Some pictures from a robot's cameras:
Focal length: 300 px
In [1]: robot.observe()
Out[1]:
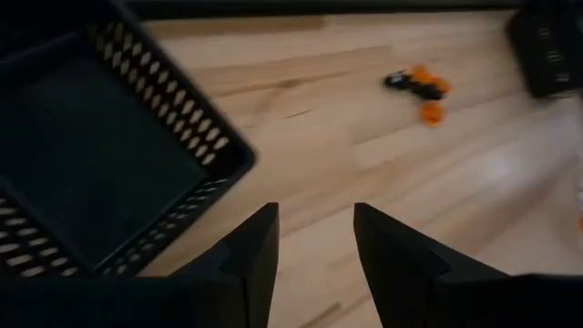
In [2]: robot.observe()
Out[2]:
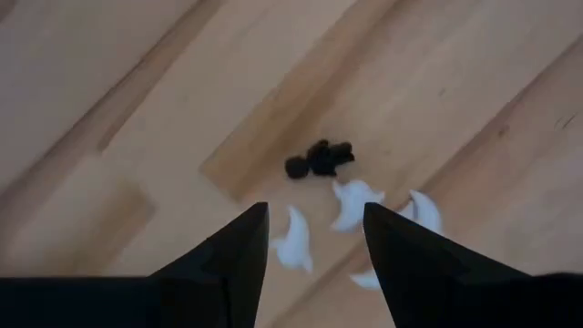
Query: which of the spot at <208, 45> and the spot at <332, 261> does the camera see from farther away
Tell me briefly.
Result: The spot at <332, 261>, by depth.
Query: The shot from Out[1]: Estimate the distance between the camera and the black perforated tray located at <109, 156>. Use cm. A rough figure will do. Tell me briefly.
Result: About 18 centimetres.
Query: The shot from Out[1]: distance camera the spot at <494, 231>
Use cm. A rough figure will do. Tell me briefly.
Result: About 32 centimetres.
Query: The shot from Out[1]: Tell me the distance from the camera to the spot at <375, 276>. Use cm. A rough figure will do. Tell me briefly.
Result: Around 9 centimetres.
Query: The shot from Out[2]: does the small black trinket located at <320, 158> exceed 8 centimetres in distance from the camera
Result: Yes.
